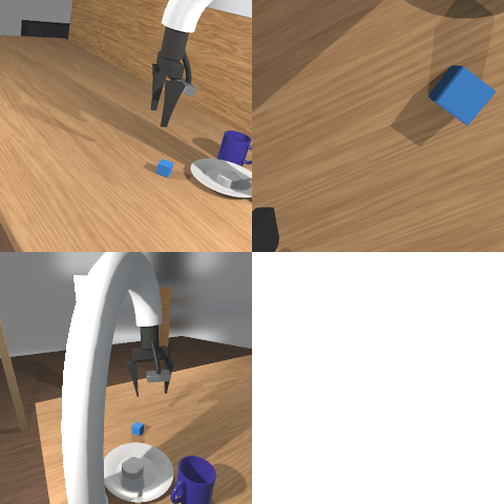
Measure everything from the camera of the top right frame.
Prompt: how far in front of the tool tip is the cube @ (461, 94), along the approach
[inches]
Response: 3.9 in.

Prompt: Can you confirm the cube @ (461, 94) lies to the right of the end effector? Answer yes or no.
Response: Yes.

